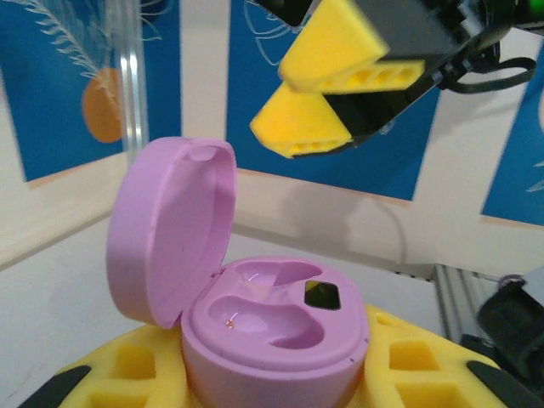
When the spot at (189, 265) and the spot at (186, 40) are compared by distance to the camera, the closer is the spot at (189, 265).
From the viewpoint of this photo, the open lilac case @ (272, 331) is 0.070m away.
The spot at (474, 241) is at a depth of 0.658m.
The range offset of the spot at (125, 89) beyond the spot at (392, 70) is 0.619m.
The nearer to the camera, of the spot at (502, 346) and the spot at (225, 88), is the spot at (502, 346).
